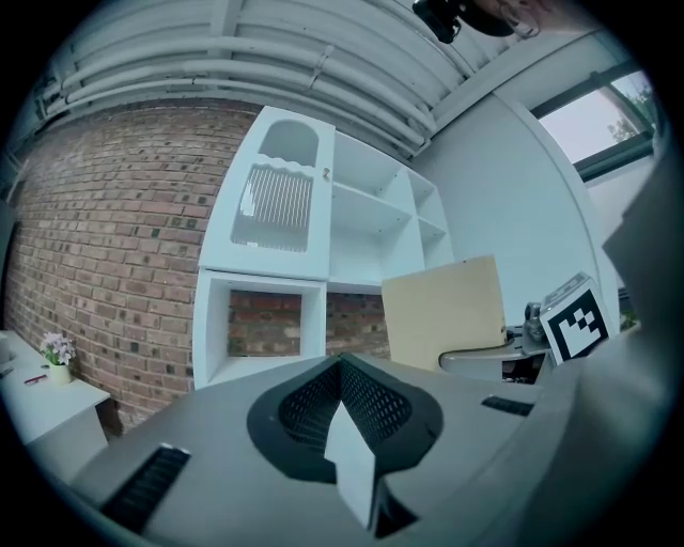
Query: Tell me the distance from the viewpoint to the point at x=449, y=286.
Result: 176 mm
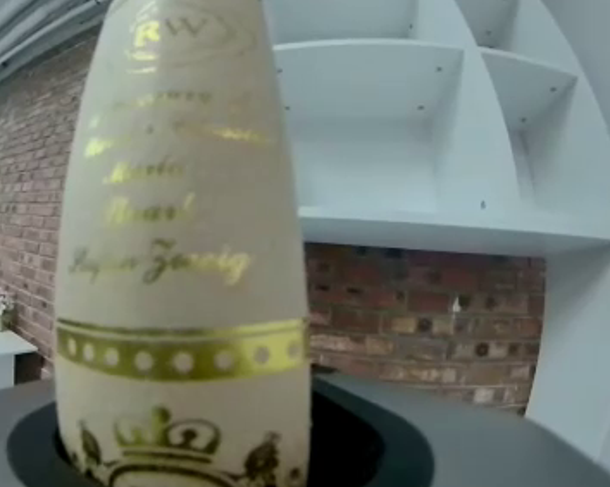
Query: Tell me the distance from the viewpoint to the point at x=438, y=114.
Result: 568 mm
